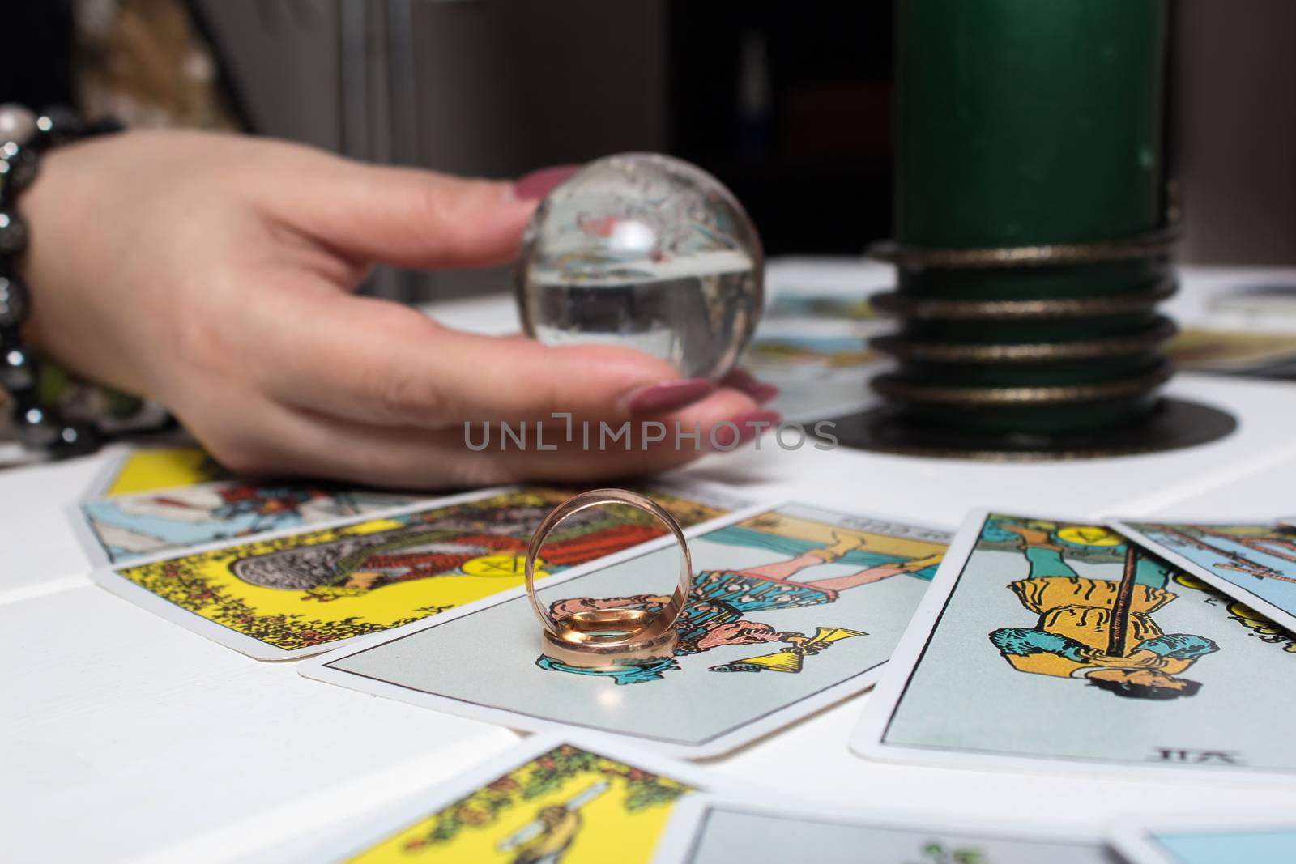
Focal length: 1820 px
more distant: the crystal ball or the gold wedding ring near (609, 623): The crystal ball
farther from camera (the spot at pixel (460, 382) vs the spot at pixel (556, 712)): The spot at pixel (460, 382)
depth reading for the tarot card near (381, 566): 11.3 in
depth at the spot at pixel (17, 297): 14.3 in
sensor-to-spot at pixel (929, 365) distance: 14.2 in
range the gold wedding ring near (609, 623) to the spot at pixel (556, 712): 0.9 in
